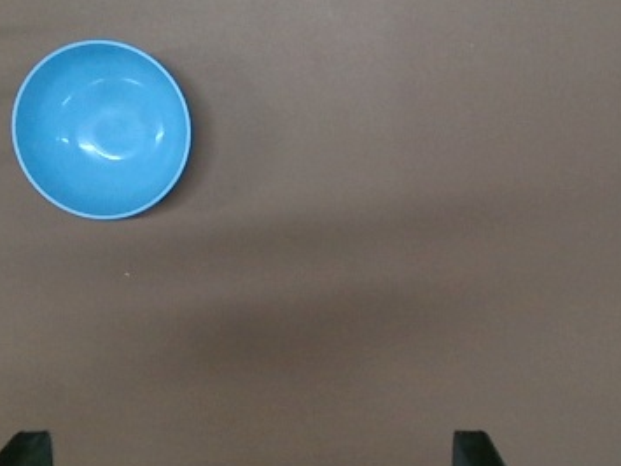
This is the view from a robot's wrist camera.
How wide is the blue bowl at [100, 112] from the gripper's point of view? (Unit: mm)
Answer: 133 millimetres.
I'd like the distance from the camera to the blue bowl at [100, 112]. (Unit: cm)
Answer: 54.4 centimetres.
